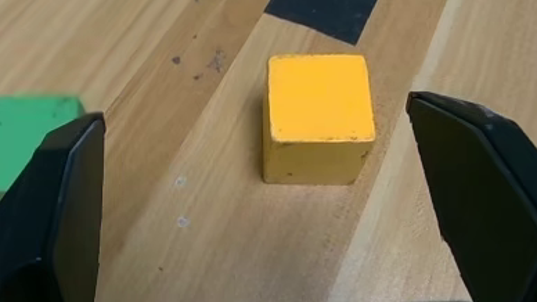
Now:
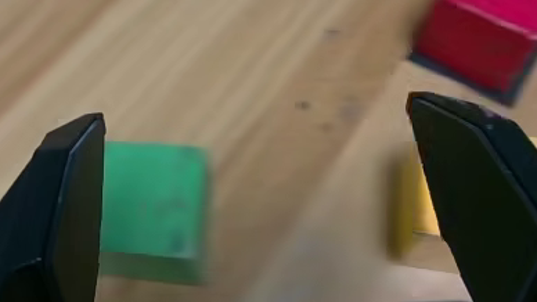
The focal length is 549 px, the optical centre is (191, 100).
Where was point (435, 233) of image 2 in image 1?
[282, 142]
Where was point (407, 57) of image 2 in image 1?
[265, 11]
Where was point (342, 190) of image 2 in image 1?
[214, 128]
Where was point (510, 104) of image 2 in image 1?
[355, 43]
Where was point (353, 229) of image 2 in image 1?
[225, 159]
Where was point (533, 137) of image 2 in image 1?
[372, 68]
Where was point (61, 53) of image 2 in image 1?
out of view
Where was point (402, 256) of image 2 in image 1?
[266, 176]
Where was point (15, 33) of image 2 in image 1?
out of view
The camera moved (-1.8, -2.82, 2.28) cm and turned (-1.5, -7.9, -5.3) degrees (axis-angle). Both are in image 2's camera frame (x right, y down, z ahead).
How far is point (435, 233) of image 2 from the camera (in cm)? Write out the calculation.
Same point in image 1: (282, 142)
Lens distortion: small
Corrected for the turn = (282, 142) rotated by (1.5, 7.9, 5.3) degrees = (358, 141)
Shift in y = 141 − 233 = -92 px
Pixels from centre = 141 − 100 = 41 px
Depth = (focal length × move down − pixels from centre × move ahead) ÷ shift = (549 × (-2.82) − 41 × 2.28) ÷ (-92) = (-1548.18 − 93.48) ÷ (-92) = -1641.66 ÷ (-92) = 17.8 cm
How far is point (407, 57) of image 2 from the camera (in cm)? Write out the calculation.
Same point in image 1: (265, 11)
Lens distortion: small
Corrected for the turn = (265, 11) rotated by (1.5, 7.9, 5.3) degrees = (353, 4)
Shift in x = 353 − 407 = -54 px
Pixels from centre = 353 − 191 = 162 px
Depth = (focal length × move right − pixels from centre × move ahead) ÷ shift = (549 × (-1.8) − 162 × 2.28) ÷ (-54) = (-988.2 − 369.36) ÷ (-54) = -1357.56 ÷ (-54) = 25.1 cm
